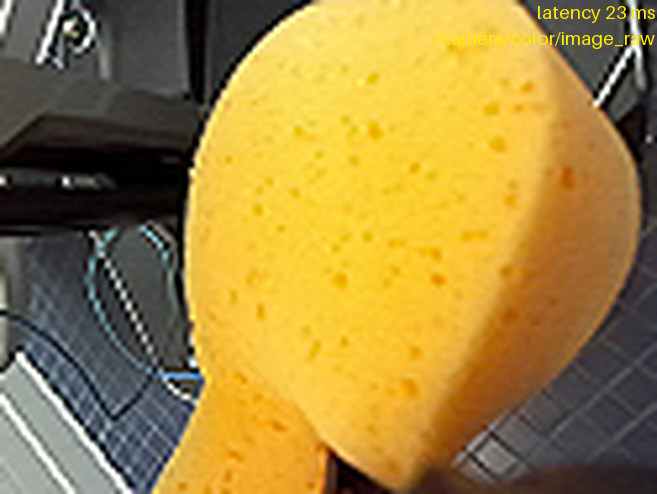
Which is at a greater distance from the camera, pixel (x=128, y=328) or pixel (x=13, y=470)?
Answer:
pixel (x=13, y=470)
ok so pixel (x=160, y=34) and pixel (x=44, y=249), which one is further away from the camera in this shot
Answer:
pixel (x=44, y=249)
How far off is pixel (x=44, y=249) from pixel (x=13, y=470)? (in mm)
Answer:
approximately 506 mm
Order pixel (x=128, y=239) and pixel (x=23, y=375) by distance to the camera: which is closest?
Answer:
pixel (x=128, y=239)
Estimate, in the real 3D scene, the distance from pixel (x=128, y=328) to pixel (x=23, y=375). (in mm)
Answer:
approximately 831 mm
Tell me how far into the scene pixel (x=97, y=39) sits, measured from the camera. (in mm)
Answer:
approximately 596 mm
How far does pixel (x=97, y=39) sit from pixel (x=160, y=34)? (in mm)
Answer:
approximately 111 mm
